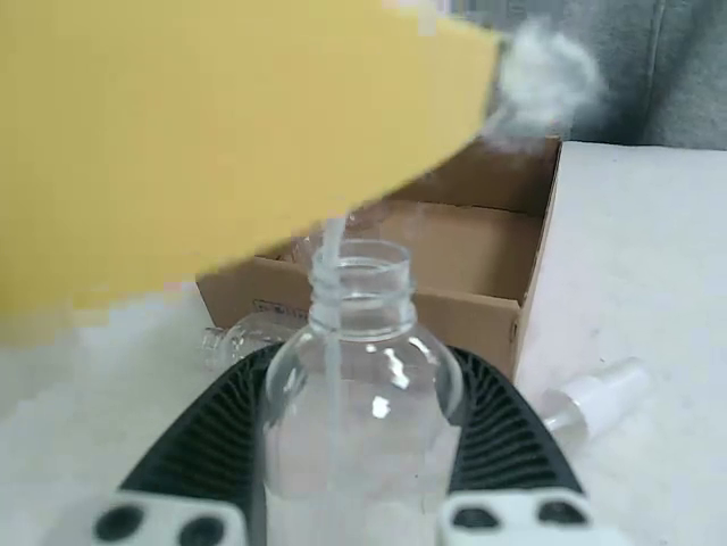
- Looking at this photo, is the surface at x=635, y=524 or the surface at x=436, y=183 farther from where the picture was taken?
- The surface at x=436, y=183
- I want to know how far the surface at x=362, y=302 is from the camera. Measure in mm.
- 103 millimetres
- How far does the surface at x=586, y=514 sit from the surface at x=114, y=428 (mm)?
- 211 millimetres
- Tell me: the surface at x=586, y=514 or the surface at x=114, y=428, which is nearer the camera?
- The surface at x=586, y=514
